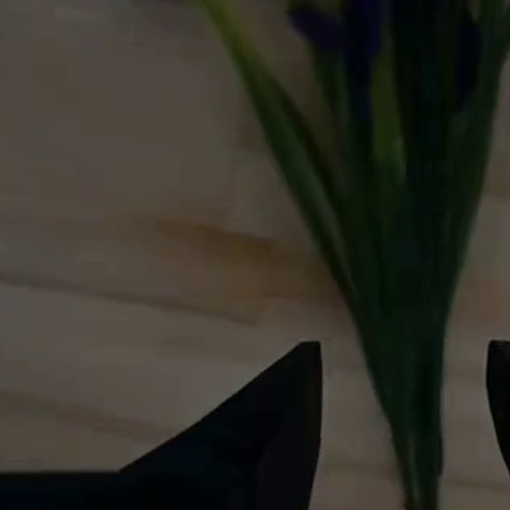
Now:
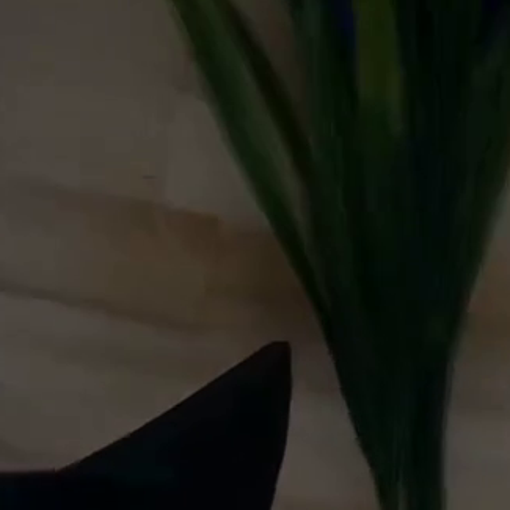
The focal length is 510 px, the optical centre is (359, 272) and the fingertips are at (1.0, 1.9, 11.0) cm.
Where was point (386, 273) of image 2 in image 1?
[396, 278]
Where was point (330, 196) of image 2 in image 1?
[355, 224]
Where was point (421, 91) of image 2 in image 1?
[415, 148]
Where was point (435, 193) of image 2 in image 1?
[428, 220]
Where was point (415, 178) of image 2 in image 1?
[413, 209]
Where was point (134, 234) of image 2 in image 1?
[207, 253]
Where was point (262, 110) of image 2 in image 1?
[305, 163]
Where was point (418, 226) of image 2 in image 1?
[417, 244]
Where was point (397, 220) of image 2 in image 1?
[403, 240]
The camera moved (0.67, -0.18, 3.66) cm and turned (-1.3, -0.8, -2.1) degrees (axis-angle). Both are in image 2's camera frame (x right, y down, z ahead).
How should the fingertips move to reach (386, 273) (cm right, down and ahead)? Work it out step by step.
In image 1: (396, 278)
Lens distortion: small
Corrected for the turn = (396, 278) rotated by (1.3, 0.8, 2.1) degrees = (403, 268)
Disparity in x = 403 - 386 = 17 px
Pixels from centre = 403 - 359 = 44 px
Depth = (focal length * move right - pixels from centre * move ahead) / disparity = (510 * 0.67 - 44 * 3.66) / 17 = (341.7 - 161.04) / 17 = 180.66 / 17 = 10.6 cm
Right of the camera = (x - centre x) * depth / focal length = (386 - 359) * 10.6 / 510 = 0.6 cm
Down from the camera = (y - centre y) * depth / focal length = (273 - 272) * 10.6 / 510 = 0.0 cm
Offset = (right, down, depth) - fingertips = (0.6, 0.0, 10.6) - (1.0, 1.9, 11.0) = (-0.4, -1.9, -0.4) cm
Would the fingertips close on that exact spot? no
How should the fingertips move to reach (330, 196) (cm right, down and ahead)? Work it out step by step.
In image 1: (355, 224)
Lens distortion: small
Corrected for the turn = (355, 224) rotated by (1.3, 0.8, 2.1) degrees = (364, 212)
Disparity in x = 364 - 330 = 34 px
Pixels from centre = 364 - 359 = 5 px
Depth = (focal length * move right - pixels from centre * move ahead) / disparity = (510 * 0.67 - 5 * 3.66) / 34 = (341.7 - 18.3) / 34 = 323.4 / 34 = 9.5 cm
Right of the camera = (x - centre x) * depth / focal length = (330 - 359) * 9.5 / 510 = -0.5 cm
Down from the camera = (y - centre y) * depth / focal length = (196 - 272) * 9.5 / 510 = -1.4 cm
Offset = (right, down, depth) - fingertips = (-0.5, -1.4, 9.5) - (1.0, 1.9, 11.0) = (-1.5, -3.3, -1.5) cm
Would the fingertips close on that exact spot? no
